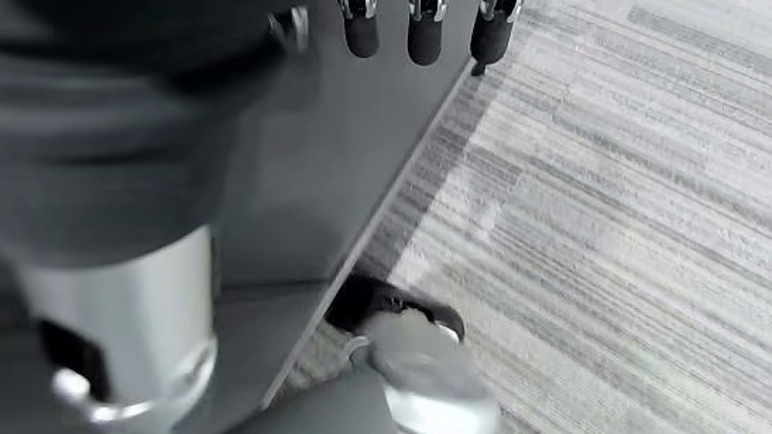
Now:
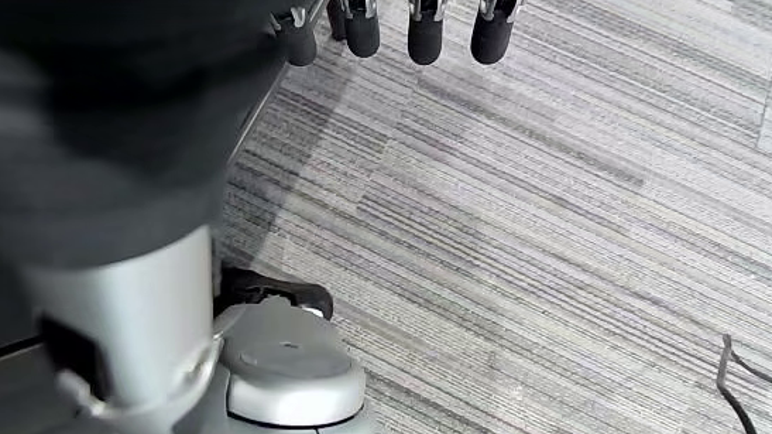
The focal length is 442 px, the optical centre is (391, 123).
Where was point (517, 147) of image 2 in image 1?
[661, 192]
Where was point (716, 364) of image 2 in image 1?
out of view
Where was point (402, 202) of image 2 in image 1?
[535, 236]
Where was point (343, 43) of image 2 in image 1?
[480, 79]
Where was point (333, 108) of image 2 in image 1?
[468, 138]
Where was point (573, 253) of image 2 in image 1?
[727, 312]
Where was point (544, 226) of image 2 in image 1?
[692, 279]
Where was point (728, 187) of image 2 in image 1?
out of view
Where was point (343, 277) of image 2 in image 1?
[474, 303]
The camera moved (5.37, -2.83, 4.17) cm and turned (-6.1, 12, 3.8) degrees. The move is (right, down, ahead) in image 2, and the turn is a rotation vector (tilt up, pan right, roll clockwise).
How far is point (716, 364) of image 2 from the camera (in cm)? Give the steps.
Match in image 1: out of view, so can't triangulate
Estimated depth: about 54.0 cm
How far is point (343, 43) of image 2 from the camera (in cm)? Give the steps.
Match in image 1: (480, 79)
Lens distortion: small
Without the rotation = (480, 79) rotated by (6.1, -12, -3.8) degrees = (382, 29)
Parallax in x = 382 - 343 = 39 px
Pixels from centre = 382 - 391 = -9 px
Depth = (focal length * move right - pixels from centre * move ahead) / parallax = (442 * 5.37 - (-9) * 4.17) / 39 = (2373.54 - (-37.53)) / 39 = 2411.07 / 39 = 61.8 cm
